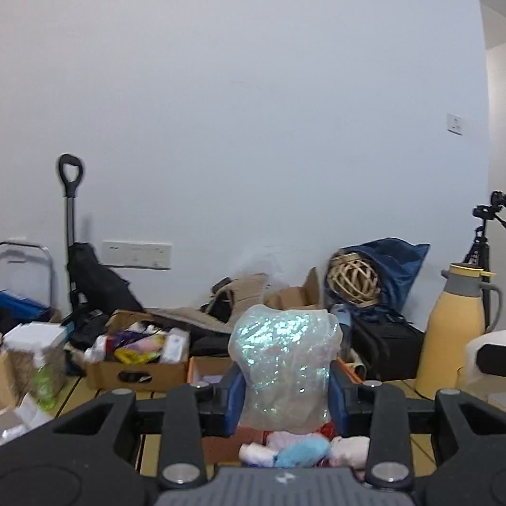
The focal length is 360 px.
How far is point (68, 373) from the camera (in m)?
0.67
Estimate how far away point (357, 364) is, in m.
0.87
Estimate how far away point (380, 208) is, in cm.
135.4
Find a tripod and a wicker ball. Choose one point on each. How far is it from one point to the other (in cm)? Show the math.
Tripod: pixel (478, 254), depth ≈ 118.3 cm
Wicker ball: pixel (351, 276), depth ≈ 121.1 cm
Offset across the image ≈ 49.4 cm
Depth offset = 121.1 - 118.3 = 2.8 cm
Total distance = √(offset across the image² + depth offset²) = √(49.4² + 2.8²) = 49.5 cm
